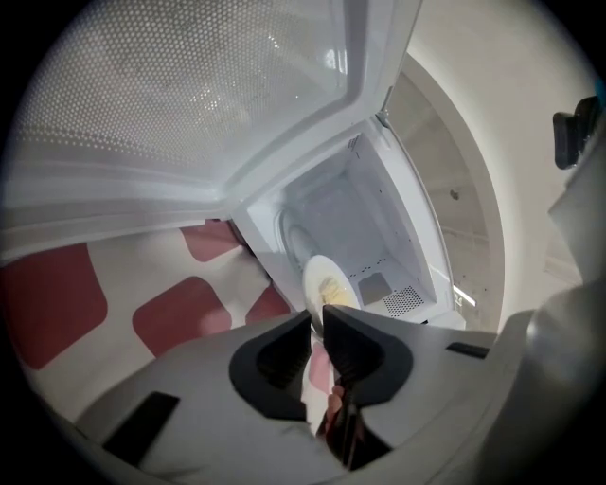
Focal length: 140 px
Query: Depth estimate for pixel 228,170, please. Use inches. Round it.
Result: 4 in
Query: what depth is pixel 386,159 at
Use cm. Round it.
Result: 14 cm
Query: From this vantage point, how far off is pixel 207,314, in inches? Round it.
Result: 4 in
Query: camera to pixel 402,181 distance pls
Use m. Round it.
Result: 0.14 m
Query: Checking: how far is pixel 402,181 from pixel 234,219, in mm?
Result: 218 mm
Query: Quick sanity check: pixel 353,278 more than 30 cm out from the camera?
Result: yes
